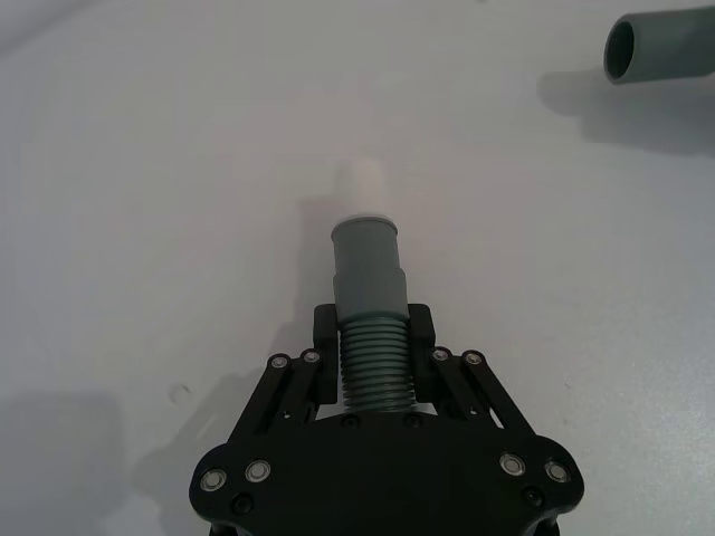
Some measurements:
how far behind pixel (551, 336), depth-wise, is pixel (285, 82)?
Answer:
approx. 2.0 in
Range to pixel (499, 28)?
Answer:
approx. 9.6 in
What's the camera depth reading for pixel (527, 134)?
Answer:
approx. 8.9 in
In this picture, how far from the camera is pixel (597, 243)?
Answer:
approx. 8.1 in
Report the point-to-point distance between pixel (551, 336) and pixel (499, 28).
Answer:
approx. 6.8 in
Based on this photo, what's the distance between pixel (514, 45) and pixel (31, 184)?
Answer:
approx. 10.4 in
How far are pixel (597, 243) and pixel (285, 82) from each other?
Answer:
approx. 7.1 in
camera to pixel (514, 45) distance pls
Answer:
approx. 9.5 in
